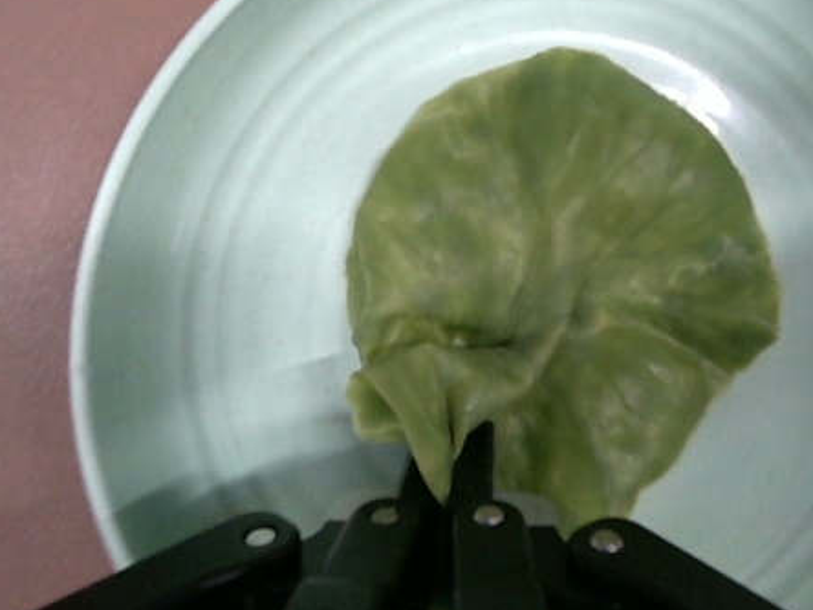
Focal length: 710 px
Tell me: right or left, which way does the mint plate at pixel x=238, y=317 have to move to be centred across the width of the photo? Right.
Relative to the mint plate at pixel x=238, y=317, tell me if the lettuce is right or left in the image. Right.
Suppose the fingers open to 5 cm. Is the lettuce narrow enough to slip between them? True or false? False.
